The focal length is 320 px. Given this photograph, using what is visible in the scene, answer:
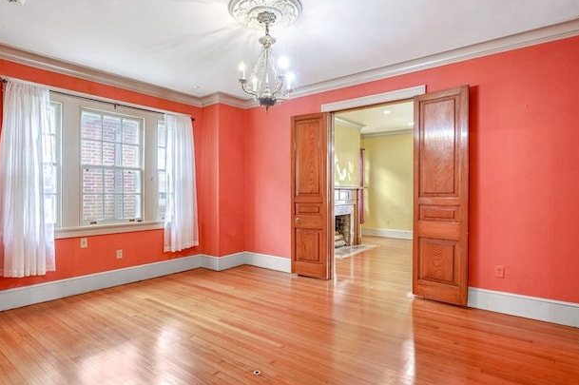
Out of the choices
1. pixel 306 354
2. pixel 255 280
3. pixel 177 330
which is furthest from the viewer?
pixel 255 280

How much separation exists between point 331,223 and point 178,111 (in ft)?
10.1

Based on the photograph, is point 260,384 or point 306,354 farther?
point 306,354

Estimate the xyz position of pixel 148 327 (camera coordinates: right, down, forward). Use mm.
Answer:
(-1355, 1301, 3045)

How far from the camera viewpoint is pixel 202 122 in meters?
5.56

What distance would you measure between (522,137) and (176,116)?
4.64 m

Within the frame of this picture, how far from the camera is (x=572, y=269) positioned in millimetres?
3016

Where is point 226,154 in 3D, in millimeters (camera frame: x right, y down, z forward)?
(-1074, -651, 5418)

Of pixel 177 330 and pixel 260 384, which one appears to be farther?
pixel 177 330

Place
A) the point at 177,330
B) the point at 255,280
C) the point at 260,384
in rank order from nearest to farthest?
the point at 260,384 → the point at 177,330 → the point at 255,280

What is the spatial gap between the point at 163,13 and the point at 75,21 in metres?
0.86

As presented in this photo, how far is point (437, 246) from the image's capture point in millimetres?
3665

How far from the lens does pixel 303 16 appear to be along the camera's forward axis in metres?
2.85

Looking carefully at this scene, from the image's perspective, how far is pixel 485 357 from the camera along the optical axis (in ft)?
8.05

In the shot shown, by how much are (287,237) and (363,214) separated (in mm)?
4337

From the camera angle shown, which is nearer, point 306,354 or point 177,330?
point 306,354

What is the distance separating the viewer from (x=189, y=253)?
5.36 metres

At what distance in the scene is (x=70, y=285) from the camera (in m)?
3.96

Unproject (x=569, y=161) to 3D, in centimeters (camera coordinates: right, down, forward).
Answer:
(268, -30, 303)

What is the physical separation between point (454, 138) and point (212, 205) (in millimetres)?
3742

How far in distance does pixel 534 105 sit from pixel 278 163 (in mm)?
3413

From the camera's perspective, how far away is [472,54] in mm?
3505

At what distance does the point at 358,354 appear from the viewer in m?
2.53
